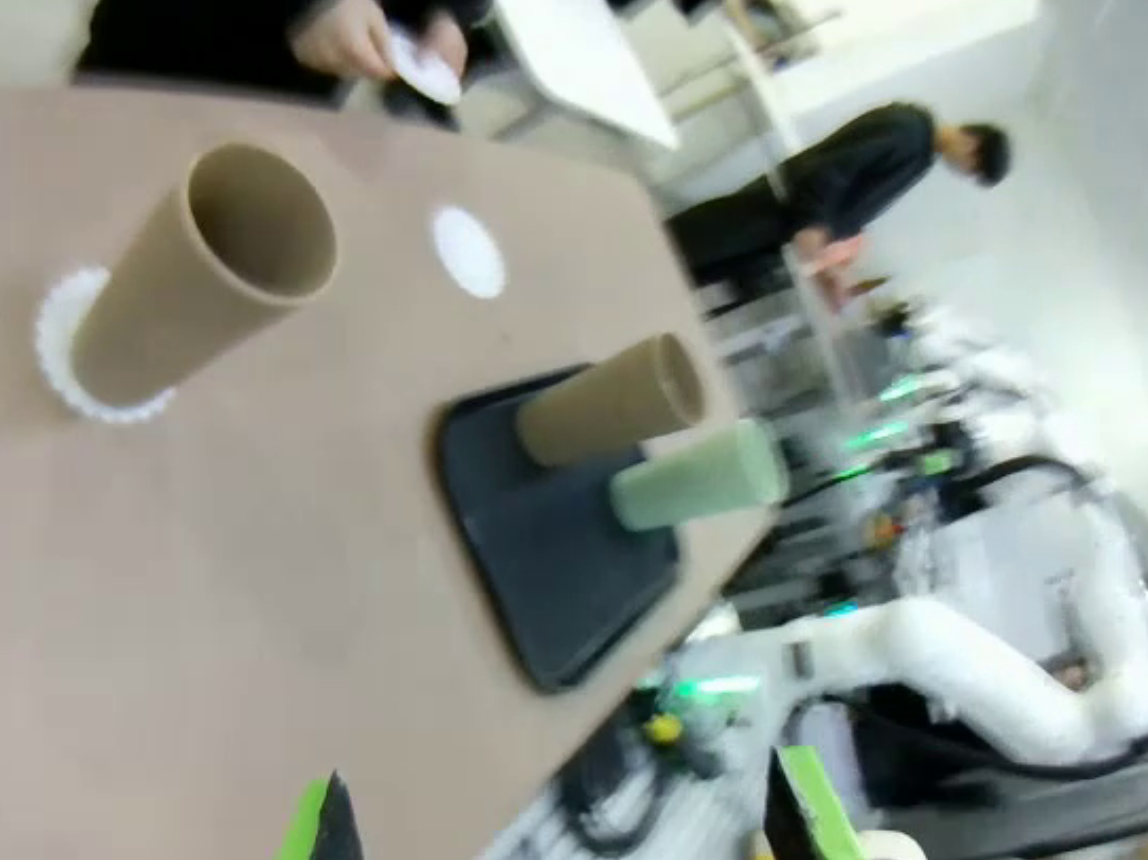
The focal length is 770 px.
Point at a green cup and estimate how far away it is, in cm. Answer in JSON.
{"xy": [733, 469], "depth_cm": 70.6}
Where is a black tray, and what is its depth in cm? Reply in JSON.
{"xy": [568, 577], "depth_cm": 70.1}
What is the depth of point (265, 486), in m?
0.470
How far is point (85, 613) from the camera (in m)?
0.356
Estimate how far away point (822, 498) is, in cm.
239.2
